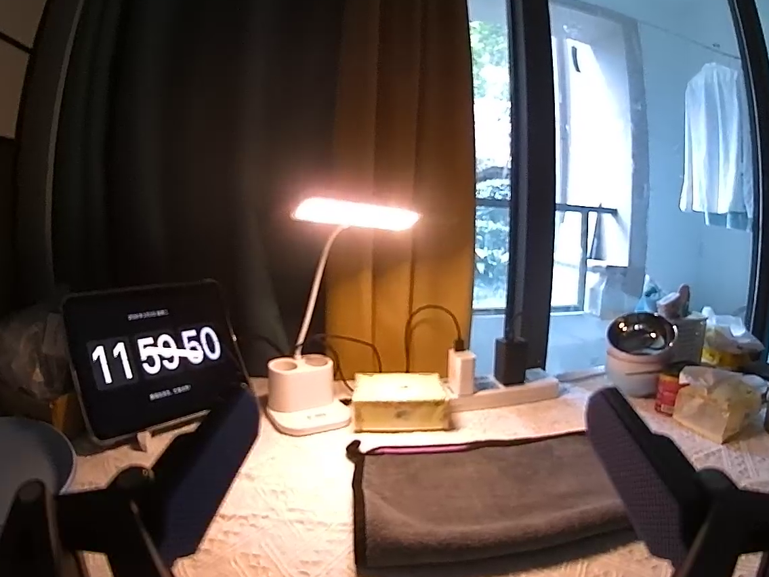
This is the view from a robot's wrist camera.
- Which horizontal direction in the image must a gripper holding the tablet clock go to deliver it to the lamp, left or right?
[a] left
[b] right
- [b]
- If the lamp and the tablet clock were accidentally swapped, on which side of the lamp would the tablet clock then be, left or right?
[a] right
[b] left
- [a]
